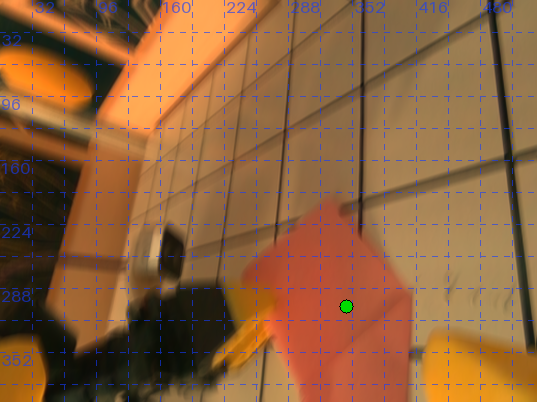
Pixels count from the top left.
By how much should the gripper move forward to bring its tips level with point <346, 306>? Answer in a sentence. Moving straight along its axis, the tool tip reaches the level of point <346, 306> after 5.9 in.
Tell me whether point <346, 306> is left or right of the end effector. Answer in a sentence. Point <346, 306> is positioned to the gripper's right.
